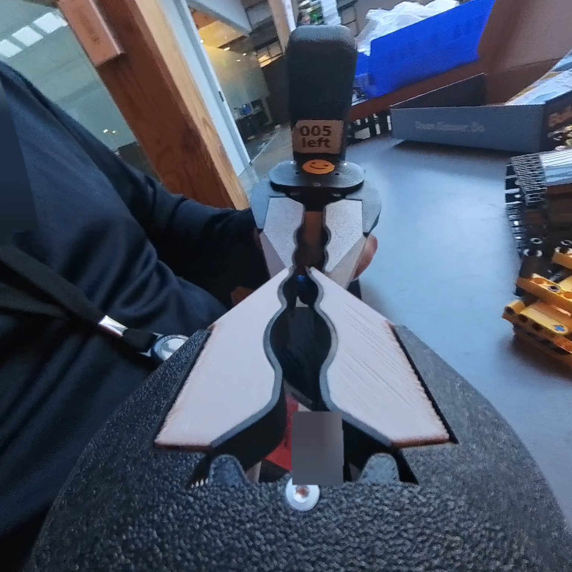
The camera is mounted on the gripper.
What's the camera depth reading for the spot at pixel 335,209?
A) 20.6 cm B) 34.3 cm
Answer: A
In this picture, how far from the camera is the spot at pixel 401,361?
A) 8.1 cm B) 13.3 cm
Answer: A
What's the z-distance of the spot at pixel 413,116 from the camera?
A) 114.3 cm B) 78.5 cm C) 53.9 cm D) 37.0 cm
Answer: C
